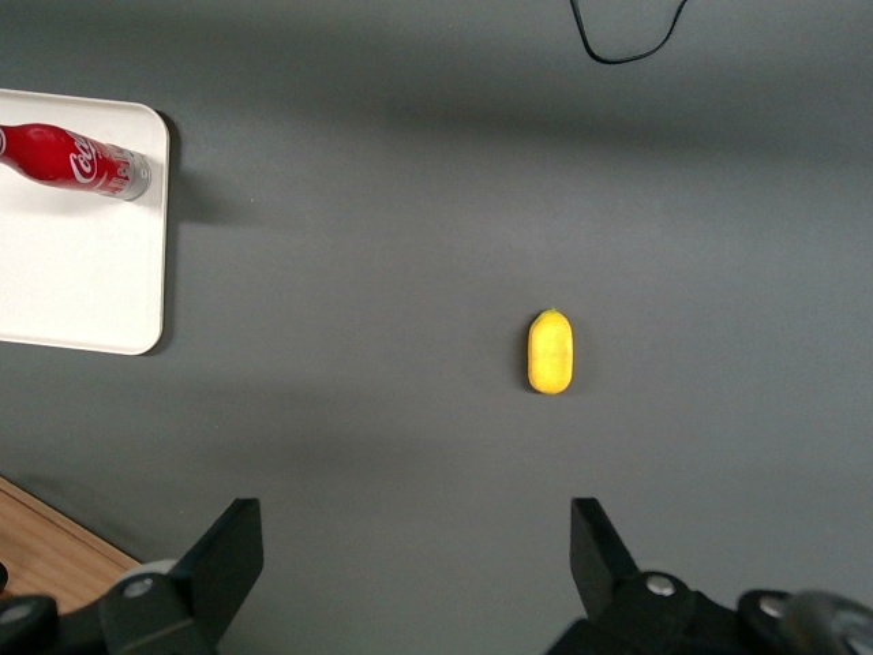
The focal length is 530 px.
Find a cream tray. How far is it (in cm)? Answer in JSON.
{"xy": [82, 273], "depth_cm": 57.3}
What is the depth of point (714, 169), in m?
0.544
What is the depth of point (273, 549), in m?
0.610
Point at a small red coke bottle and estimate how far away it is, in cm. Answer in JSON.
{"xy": [72, 160], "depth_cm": 45.4}
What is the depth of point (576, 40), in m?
0.530
